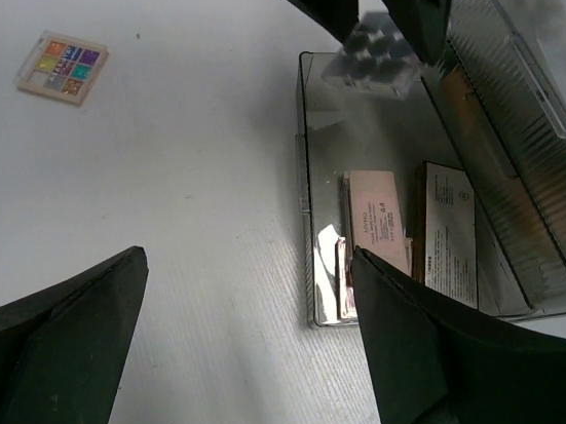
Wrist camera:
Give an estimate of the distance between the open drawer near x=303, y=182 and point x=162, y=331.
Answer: 0.178 m
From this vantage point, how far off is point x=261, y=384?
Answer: 0.309 m
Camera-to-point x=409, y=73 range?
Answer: 0.258 m
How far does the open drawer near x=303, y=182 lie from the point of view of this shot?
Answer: 0.374 m
